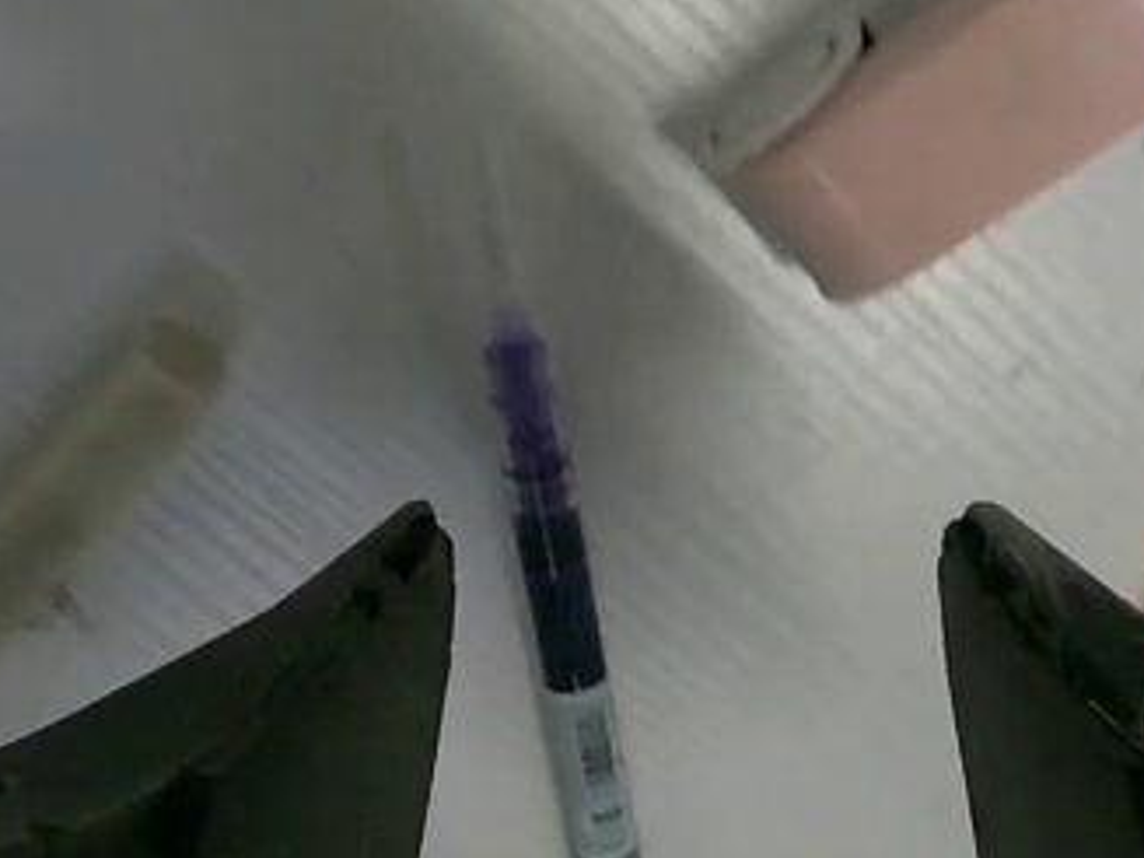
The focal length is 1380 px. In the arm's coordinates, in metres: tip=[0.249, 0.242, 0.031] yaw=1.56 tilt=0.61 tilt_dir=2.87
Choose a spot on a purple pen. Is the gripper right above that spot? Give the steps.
Purple pen: at (572, 747)
Spot straight below the gripper: (637, 403)
Gap right in the picture: about -0.011 m
Gap up in the picture: about -0.050 m
Picture right, in the arm's axes = (cos(yaw), sin(yaw)) = (cos(1.56), sin(1.56)) = (0.011, 1.000)
Picture up, in the arm's axes = (-sin(yaw), cos(yaw)) = (-1.000, 0.011)
Move = gap right * picture right + gap up * picture up = -0.011 * (0.011, 1.000) + (-0.050) * (-1.000, 0.011) = (0.050, -0.012) m
New position = tip + move = (0.249, 0.242) + (0.050, -0.012) = (0.299, 0.230) m
Distance to move = sqrt(0.050^2 + (-0.012)^2) = 0.051 m
Lined up (within 0.02 m)? 0.051 >= 0.02, so no
